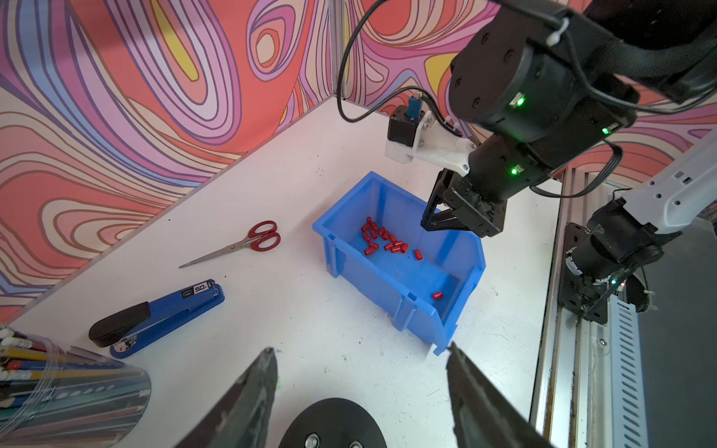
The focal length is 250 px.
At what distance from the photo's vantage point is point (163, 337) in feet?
1.251

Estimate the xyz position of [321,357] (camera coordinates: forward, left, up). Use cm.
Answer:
(36.9, 5.6, -18.9)

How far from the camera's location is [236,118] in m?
0.613

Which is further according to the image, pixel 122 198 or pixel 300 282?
pixel 122 198

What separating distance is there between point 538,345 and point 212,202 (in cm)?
65.9

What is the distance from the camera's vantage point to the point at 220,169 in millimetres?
629

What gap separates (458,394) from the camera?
0.264 feet

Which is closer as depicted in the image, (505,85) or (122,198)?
(505,85)

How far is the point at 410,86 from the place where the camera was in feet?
1.406

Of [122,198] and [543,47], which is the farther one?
[122,198]

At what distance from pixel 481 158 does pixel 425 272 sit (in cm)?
25.0

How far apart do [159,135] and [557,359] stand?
2.567ft

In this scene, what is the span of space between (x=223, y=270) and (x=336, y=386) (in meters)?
0.273

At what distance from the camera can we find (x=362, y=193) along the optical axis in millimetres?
440

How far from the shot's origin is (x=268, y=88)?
2.169ft

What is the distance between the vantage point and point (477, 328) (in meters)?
0.403

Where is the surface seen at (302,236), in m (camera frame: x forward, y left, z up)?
(0.502, 0.115, -0.030)
